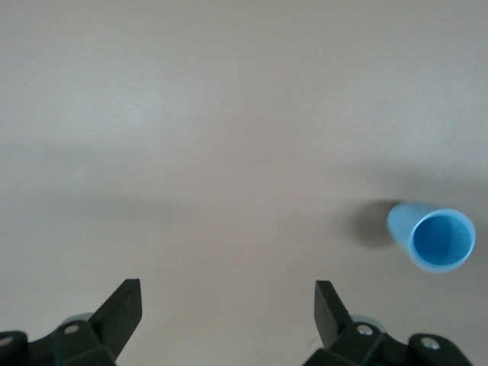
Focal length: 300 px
How much further along its pointing direction must the tool tip go to reach the level of the blue cup at (435, 238), in cm? Format: JSON
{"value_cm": 25.2}
Tell me if the blue cup at (435, 238) is further right than the fingers. Format: JSON
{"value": true}
